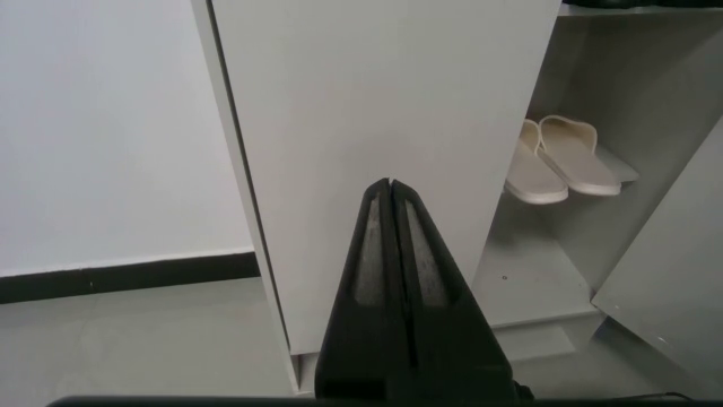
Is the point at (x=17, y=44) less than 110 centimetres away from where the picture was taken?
Yes.
